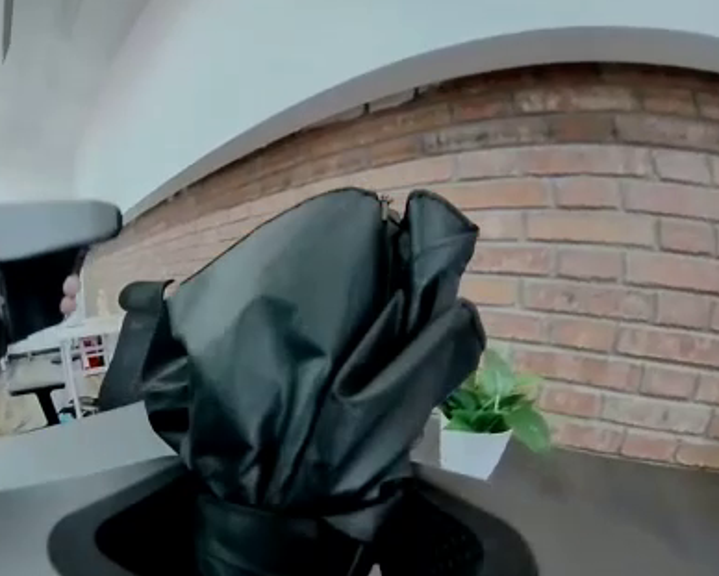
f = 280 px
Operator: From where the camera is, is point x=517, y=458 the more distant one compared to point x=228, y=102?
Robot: No
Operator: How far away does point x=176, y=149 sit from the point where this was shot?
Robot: 81.1 centimetres
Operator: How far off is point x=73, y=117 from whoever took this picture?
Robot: 201.9 centimetres
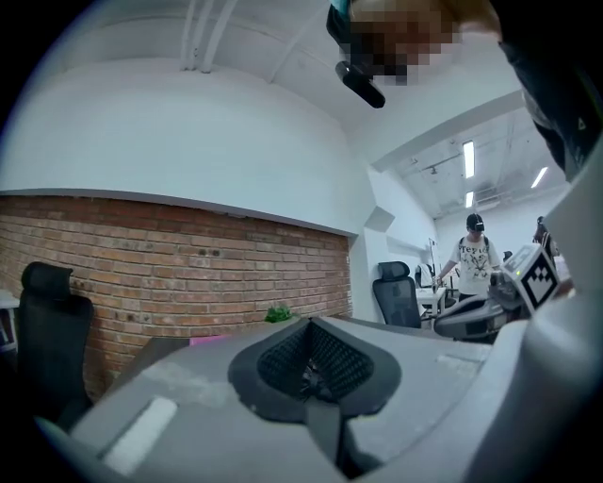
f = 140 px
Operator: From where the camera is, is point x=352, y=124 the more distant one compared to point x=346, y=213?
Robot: Yes
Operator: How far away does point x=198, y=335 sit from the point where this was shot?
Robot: 52.6 centimetres
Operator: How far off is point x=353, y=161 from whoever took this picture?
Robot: 127.7 centimetres
